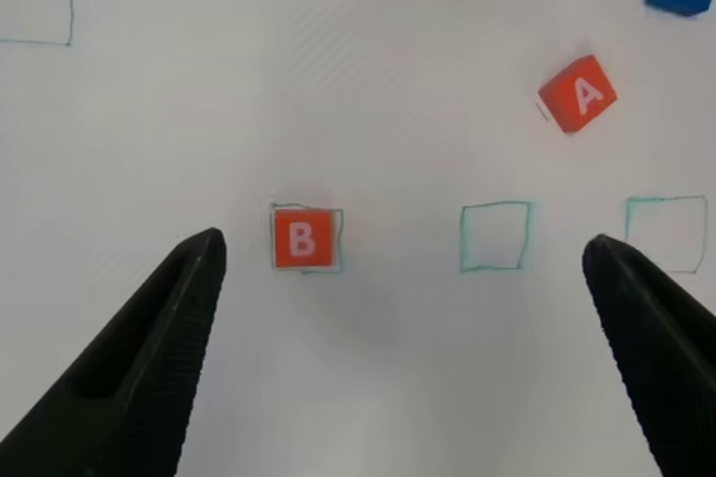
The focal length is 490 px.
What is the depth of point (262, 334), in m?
0.28
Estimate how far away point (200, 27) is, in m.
0.24
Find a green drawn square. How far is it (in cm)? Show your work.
Location: (470, 265)
Edges: (461, 236), (530, 236)
Size in pixels = 530 − 461 = 69 px
Real size ≈ 4.4 cm
Depth = focal length × real size / size in pixels = 490 × 4.4 / 69 = 31.2 cm
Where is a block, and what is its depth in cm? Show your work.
Location: (576, 94)
Edges: (561, 71), (596, 116)
Size in pixels = √((596 − 561)² + (116 − 71)²) = 57 px
Real size ≈ 3.2 cm
Depth = focal length × real size / size in pixels = 490 × 3.2 / 57 = 27.5 cm
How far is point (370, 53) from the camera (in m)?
0.26
